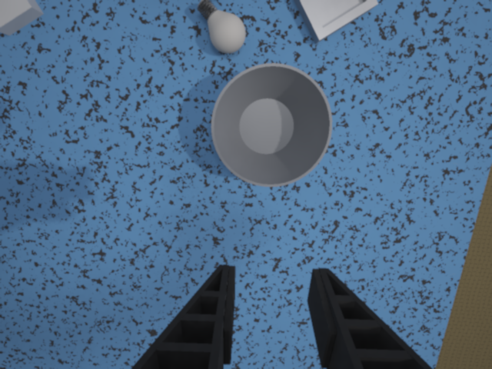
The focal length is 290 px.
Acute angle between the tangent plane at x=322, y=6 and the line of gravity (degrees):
90 degrees
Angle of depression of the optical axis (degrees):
78 degrees
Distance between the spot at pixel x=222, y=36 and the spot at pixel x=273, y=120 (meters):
0.107 m
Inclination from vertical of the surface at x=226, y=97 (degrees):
20 degrees
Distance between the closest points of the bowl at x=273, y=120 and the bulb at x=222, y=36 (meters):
0.039 m
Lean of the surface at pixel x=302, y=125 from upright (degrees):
26 degrees
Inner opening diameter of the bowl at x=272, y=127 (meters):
0.117 m
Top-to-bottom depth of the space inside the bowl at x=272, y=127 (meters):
0.059 m
